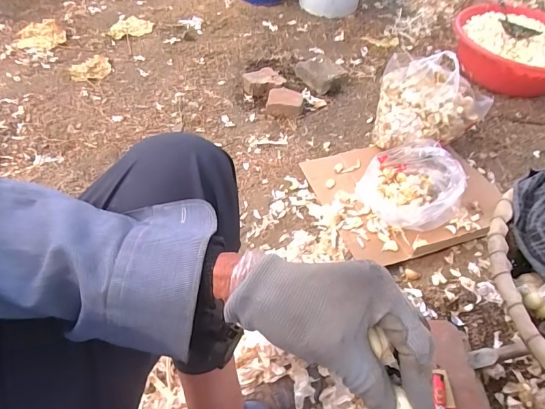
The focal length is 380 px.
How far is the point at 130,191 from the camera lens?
1.169 ft

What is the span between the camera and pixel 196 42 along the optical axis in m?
1.559

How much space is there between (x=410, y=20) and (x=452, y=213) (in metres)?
1.217

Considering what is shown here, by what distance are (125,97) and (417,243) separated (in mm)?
1023

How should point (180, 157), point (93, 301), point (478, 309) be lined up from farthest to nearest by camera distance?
point (478, 309) → point (180, 157) → point (93, 301)

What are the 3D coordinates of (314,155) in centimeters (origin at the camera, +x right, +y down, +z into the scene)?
(12.6, -14.6, 115.1)

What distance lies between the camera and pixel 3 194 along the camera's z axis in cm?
29.1

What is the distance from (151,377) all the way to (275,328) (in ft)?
1.840

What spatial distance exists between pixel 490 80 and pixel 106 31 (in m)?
1.514

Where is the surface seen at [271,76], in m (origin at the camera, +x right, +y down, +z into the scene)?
(-0.005, -0.444, 1.330)

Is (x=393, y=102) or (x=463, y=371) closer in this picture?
(x=463, y=371)

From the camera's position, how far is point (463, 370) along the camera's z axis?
700 mm

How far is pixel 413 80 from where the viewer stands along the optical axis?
3.619 ft

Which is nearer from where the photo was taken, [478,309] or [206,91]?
[478,309]

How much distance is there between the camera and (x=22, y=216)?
0.936 ft

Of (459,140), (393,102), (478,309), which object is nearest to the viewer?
(478,309)

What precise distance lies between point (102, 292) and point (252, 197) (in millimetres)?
784

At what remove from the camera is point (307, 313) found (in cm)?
24.7

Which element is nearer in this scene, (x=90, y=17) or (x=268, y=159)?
(x=268, y=159)

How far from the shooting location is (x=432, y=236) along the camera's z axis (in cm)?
96.0

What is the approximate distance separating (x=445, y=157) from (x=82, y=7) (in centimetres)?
166.1

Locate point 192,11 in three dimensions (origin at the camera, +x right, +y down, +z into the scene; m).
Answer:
(-0.364, -0.873, 1.738)

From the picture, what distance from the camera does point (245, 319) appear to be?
261 millimetres
